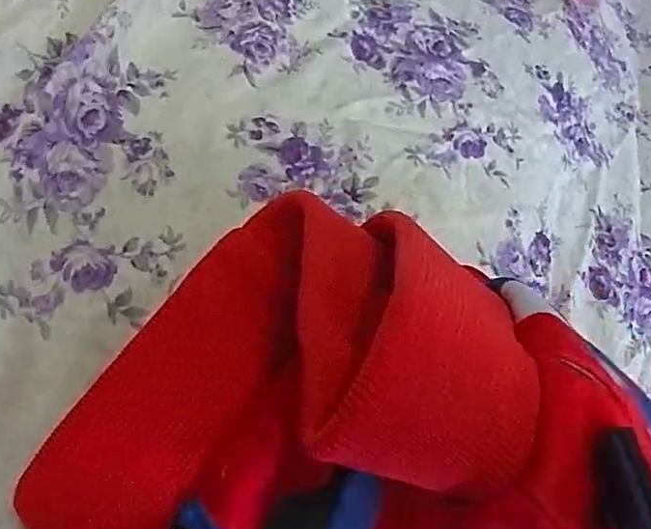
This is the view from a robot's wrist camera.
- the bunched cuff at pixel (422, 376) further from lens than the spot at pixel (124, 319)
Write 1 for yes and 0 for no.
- 0
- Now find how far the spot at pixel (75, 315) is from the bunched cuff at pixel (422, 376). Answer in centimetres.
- 10.7 centimetres
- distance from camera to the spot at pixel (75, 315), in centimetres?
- 15.9 centimetres
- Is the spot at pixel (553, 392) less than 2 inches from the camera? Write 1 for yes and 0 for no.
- 0
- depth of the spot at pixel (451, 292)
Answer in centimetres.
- 11.2 centimetres
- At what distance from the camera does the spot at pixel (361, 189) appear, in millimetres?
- 215 millimetres
